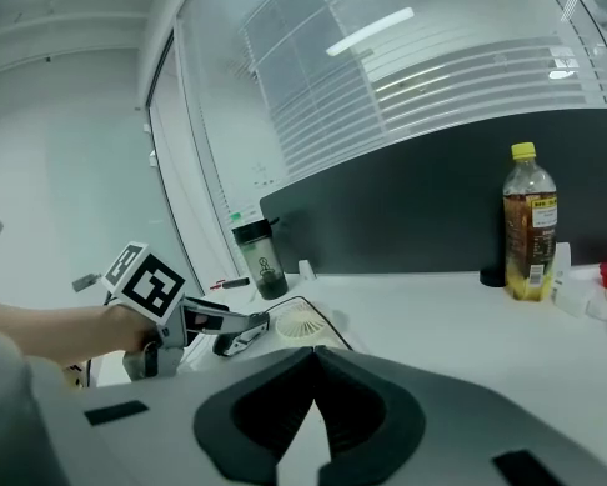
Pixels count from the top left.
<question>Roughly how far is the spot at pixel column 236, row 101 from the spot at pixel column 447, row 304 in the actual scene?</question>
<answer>Approximately 827 mm.</answer>
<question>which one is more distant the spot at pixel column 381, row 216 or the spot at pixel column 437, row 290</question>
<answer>The spot at pixel column 381, row 216.</answer>
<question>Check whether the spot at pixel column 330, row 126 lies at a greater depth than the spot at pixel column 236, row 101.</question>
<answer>No.</answer>
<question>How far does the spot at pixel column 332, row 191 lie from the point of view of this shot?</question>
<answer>Approximately 380 mm.</answer>
